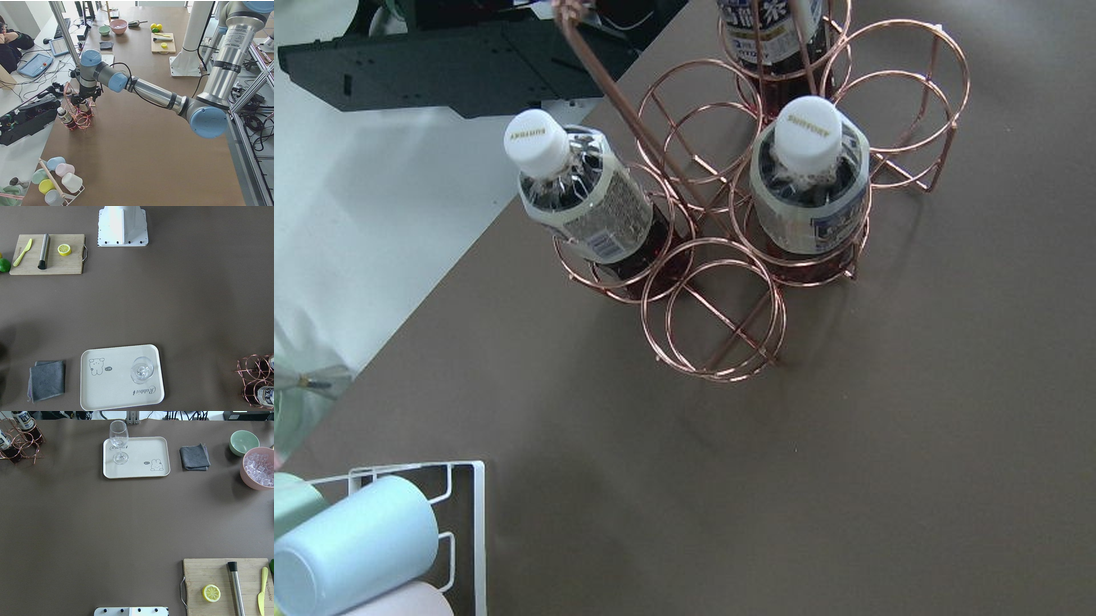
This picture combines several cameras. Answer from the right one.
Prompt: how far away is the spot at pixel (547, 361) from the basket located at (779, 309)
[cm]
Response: 20.4

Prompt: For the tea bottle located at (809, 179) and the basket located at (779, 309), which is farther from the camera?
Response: basket

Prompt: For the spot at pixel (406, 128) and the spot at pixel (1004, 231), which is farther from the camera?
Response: spot at pixel (406, 128)

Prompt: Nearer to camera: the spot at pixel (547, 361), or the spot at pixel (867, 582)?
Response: spot at pixel (867, 582)

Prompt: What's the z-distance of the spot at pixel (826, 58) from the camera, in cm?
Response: 37.6

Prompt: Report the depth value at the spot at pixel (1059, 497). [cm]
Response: 40.5

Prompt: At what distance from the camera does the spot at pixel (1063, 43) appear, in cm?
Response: 45.1

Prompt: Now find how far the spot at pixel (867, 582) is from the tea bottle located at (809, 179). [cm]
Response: 30.2

